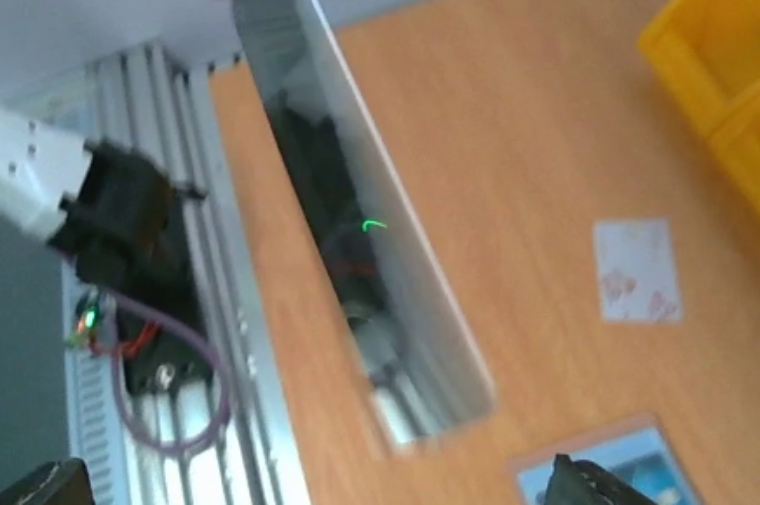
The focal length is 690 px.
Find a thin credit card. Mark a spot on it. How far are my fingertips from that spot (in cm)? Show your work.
Where the fingertips would meet: pixel (318, 497), depth ≈ 9.5 cm
Thin credit card: pixel (635, 255), depth ≈ 52.5 cm
Forward = object depth - fingertip depth = 52.5 - 9.5 = 43.0 cm
Right of the fingertips ≈ 24.6 cm
Down from the fingertips ≈ -3.3 cm
Straight-line distance = sqrt(forward^2 + right^2 + down^2) = sqrt(43.0^2 + 24.6^2 + (-3.3)^2) = 49.6 cm
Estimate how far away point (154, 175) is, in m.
0.497
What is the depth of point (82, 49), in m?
0.741
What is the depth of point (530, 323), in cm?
51.4
